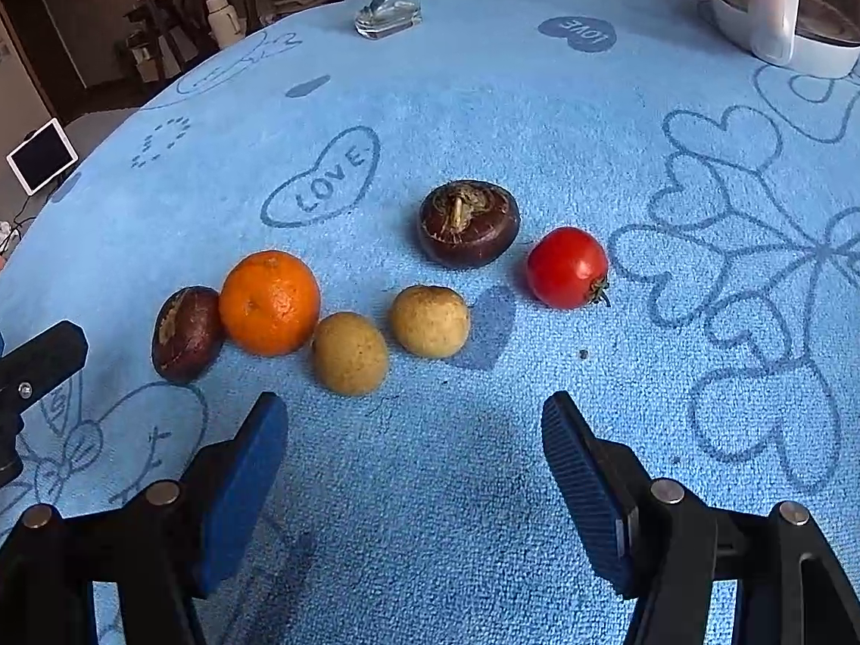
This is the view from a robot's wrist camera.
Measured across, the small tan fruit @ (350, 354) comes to 25 millimeters.
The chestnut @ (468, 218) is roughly 39 millimeters across.
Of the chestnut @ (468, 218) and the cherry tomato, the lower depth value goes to the cherry tomato.
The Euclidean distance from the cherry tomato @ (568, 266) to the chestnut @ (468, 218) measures 44 millimeters.
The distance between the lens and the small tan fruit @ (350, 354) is 146 millimeters.
